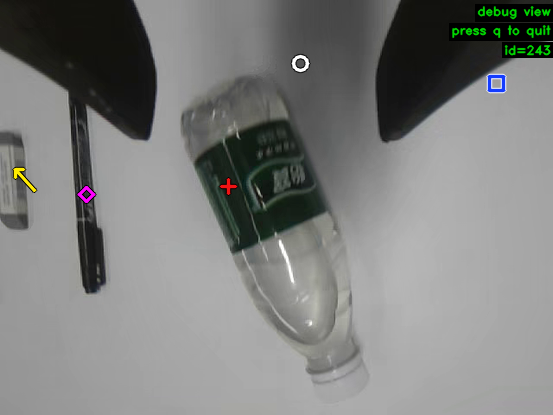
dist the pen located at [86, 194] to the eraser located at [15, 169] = 2.1 inches
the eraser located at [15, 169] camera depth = 11.4 inches
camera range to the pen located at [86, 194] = 11.2 inches
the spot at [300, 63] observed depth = 10.1 inches
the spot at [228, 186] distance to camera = 8.5 inches
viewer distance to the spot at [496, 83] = 9.3 inches
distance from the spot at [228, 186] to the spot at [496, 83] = 6.2 inches
